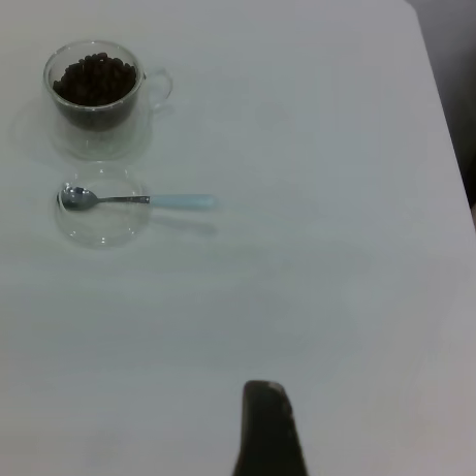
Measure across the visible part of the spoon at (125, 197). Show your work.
Actual span ≈ 14.3 cm
Endpoints: (58, 197), (214, 197)
Span in the image = 214 - 58 = 156 px
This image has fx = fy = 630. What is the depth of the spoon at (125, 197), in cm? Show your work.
Distance from the camera = focal length × actual span / span in the image = 630 × 14.3 / 156 = 57.8 cm
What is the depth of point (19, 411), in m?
0.475
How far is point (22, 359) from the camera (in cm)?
49.6
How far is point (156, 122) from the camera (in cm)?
63.0
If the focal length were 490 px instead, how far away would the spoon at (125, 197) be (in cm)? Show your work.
Distance from the camera = focal length × actual span / span in the image = 490 × 14.3 / 156 = 44.9 cm
